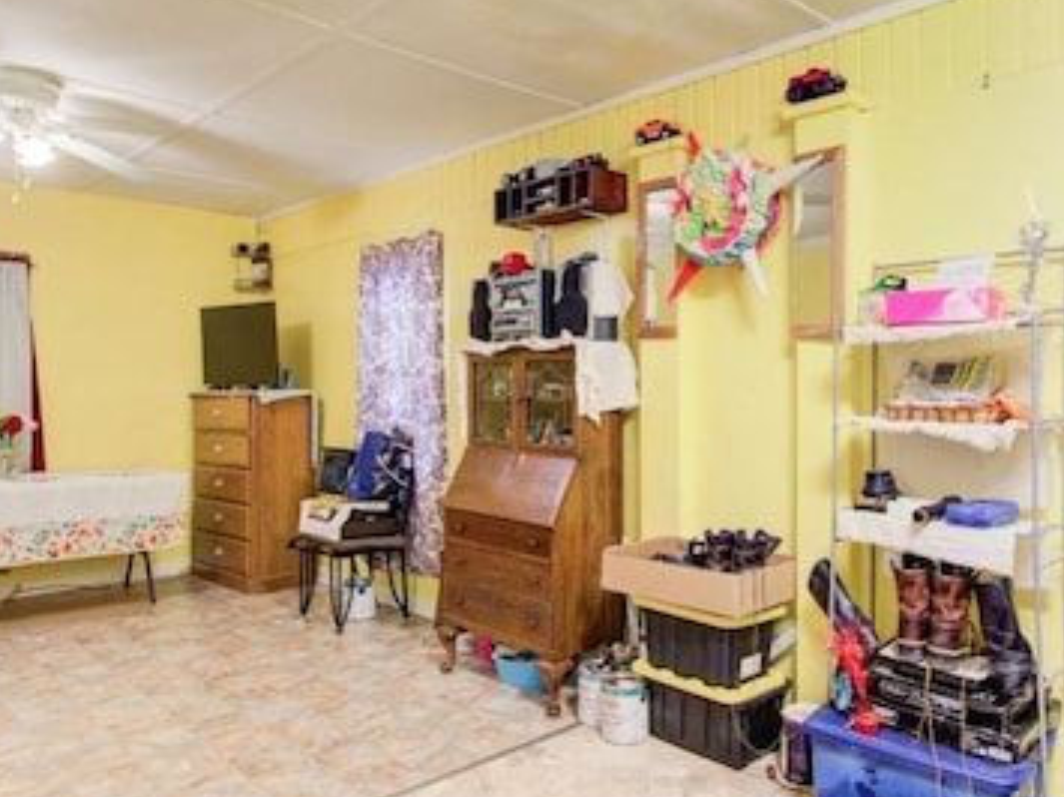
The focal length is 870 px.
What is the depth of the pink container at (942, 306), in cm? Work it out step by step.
Opposite edges: (881, 309), (1003, 301)
Physical size ~ 34.0 cm
Apparent size = sqrt((1003 - 881)**2 + (309 - 301)**2) = 122 px
Depth = focal length * physical size / apparent size = 870 * 34.0 / 122 = 242.5 cm
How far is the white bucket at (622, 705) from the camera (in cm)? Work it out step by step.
Opposite edges: (622, 672), (622, 745)
Physical size ~ 25.8 cm
Apparent size = 745 - 672 = 73 px
Depth = focal length * physical size / apparent size = 870 * 25.8 / 73 = 307.5 cm
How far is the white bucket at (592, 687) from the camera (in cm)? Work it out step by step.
Opposite edges: (593, 655), (584, 726)
Physical size ~ 26.6 cm
Apparent size = sqrt((593 - 584)**2 + (726 - 655)**2) = 72 px
Depth = focal length * physical size / apparent size = 870 * 26.6 / 72 = 321.4 cm
